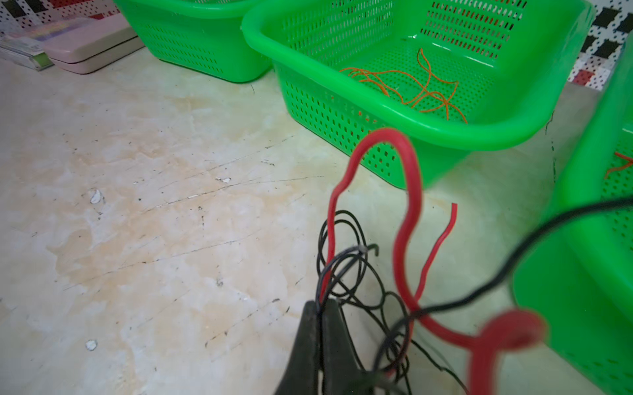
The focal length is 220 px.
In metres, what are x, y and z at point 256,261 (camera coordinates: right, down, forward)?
(-0.050, 0.050, 0.179)

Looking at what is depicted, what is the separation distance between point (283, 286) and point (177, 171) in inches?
6.32

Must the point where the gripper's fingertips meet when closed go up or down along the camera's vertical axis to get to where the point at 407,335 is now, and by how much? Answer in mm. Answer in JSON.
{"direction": "down", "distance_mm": 36}

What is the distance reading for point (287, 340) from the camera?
0.488 feet

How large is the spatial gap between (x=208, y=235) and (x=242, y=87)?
0.719 feet

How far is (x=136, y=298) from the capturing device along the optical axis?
16.1 centimetres

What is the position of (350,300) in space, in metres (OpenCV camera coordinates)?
(0.024, 0.073, 0.164)

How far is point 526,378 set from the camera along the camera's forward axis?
0.462 ft

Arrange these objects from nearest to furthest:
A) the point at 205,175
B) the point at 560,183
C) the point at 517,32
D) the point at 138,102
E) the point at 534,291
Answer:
the point at 560,183 < the point at 534,291 < the point at 205,175 < the point at 138,102 < the point at 517,32

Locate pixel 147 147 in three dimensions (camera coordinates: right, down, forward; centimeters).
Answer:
(-19.1, -4.9, 24.7)

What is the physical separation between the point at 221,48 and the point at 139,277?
0.25 m

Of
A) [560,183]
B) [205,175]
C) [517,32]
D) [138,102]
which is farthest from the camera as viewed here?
[517,32]

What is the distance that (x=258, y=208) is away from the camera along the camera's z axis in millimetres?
206

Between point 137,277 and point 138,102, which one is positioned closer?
point 137,277

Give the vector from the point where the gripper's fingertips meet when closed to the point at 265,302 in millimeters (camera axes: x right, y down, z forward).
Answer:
(-39, 23, 67)

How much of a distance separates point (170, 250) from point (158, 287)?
2.7 cm

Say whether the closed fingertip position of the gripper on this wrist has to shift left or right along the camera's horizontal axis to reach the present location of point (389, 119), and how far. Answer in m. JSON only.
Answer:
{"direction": "right", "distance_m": 0.044}

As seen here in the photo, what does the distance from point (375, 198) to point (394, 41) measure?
0.34 metres

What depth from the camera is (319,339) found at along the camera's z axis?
8.1 centimetres

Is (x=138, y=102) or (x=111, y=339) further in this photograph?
(x=138, y=102)

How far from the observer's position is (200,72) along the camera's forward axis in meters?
0.34

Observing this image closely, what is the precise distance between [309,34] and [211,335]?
31.5 cm

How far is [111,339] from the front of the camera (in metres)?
0.15

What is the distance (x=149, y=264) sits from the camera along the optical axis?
0.572ft

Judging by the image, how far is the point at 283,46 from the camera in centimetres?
17.7

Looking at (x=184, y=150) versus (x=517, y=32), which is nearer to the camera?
(x=184, y=150)

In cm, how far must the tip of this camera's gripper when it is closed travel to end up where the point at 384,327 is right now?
8.3
